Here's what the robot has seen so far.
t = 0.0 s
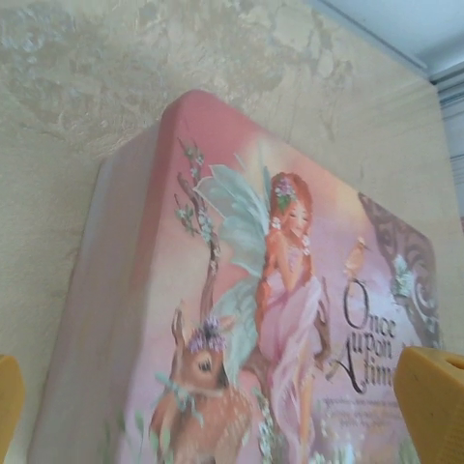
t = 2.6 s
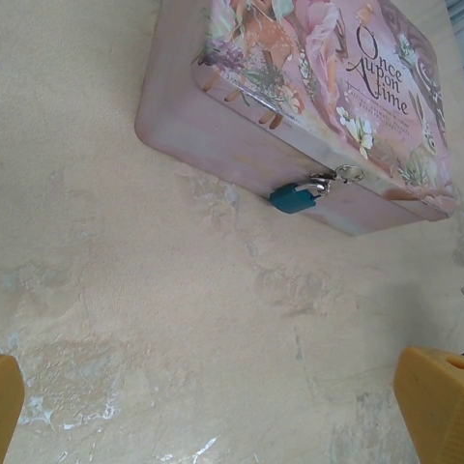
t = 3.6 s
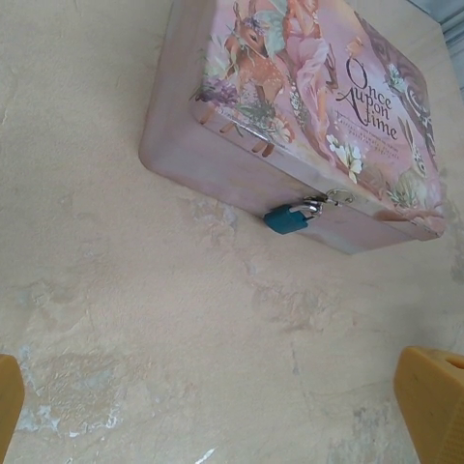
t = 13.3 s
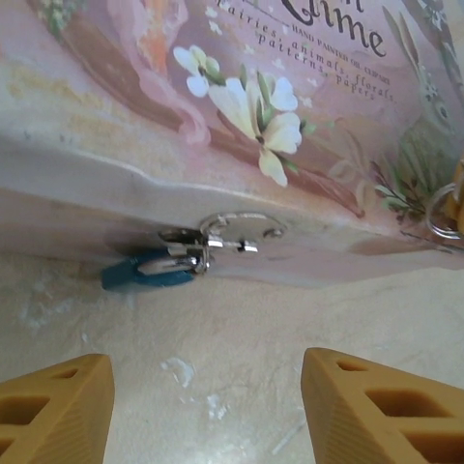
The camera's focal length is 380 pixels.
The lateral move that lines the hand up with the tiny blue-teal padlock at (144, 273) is 1.8 centimetres left.
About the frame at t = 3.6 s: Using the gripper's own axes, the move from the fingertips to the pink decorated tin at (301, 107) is 6.2 centimetres right, 3.6 centimetres up and 18.3 centimetres forward.
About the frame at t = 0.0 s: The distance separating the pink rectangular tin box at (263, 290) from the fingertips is 7.5 centimetres.
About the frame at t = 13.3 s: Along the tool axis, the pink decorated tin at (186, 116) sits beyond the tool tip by 0.8 centimetres.
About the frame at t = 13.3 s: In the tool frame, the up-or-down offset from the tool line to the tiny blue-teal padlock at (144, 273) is 1.1 centimetres up.
